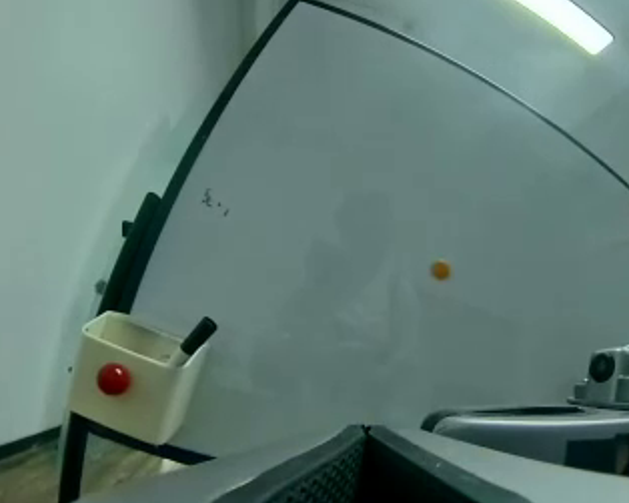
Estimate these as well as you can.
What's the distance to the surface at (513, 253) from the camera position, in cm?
52.4 cm
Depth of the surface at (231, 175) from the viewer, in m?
0.468 m
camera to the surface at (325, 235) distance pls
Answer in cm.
46.5 cm
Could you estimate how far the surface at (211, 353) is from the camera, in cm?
39.0 cm
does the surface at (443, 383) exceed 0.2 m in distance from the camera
Yes
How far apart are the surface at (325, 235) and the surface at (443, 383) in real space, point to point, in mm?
304 mm
